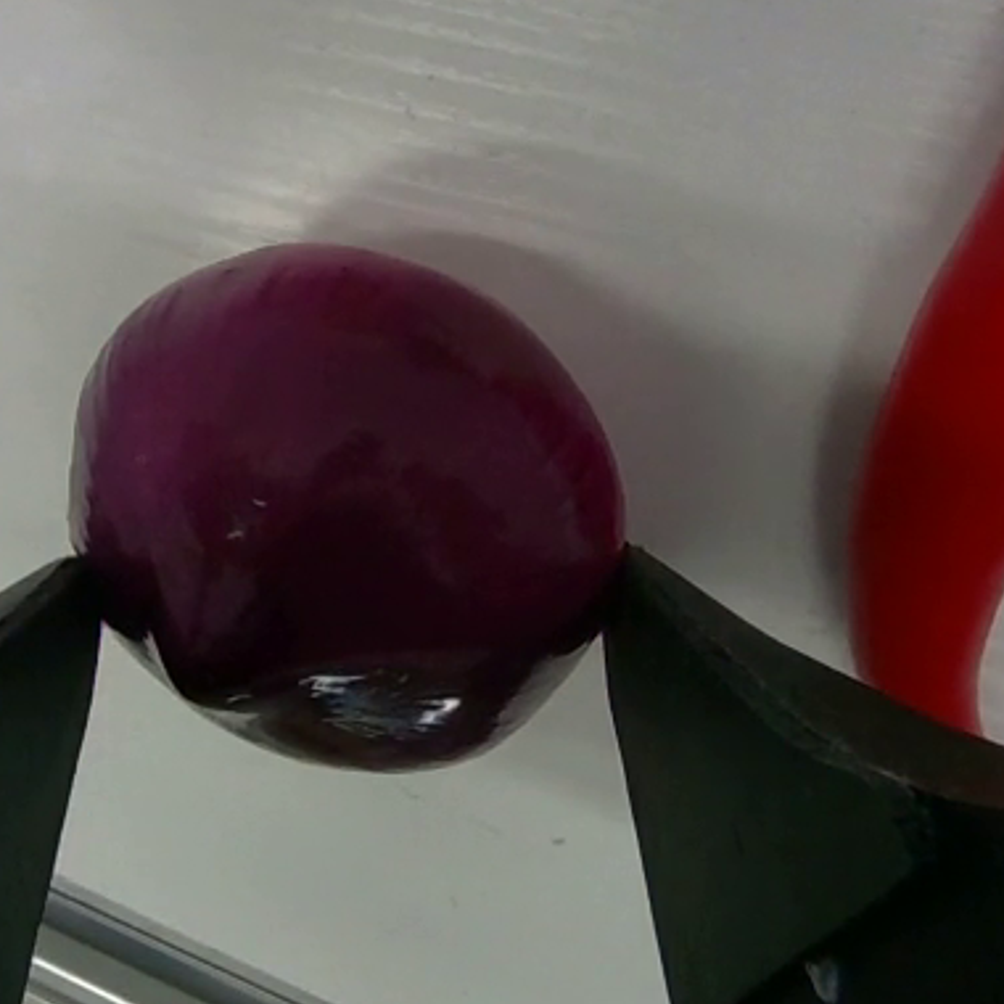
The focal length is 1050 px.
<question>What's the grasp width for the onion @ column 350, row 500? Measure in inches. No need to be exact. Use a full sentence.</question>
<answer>A grasp on the onion @ column 350, row 500 requires a jaw opening of about 3in.</answer>
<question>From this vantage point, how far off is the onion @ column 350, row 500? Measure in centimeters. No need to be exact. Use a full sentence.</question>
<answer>The depth of the onion @ column 350, row 500 is 12cm.</answer>
